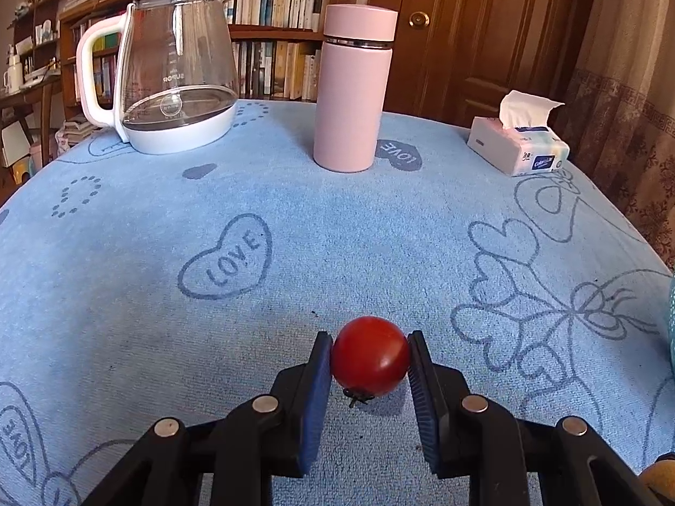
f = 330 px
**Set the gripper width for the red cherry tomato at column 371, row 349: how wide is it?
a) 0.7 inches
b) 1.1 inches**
b

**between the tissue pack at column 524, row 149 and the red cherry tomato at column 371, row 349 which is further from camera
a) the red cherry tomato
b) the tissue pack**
b

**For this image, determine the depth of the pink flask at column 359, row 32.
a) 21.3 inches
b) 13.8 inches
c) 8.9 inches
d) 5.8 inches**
c

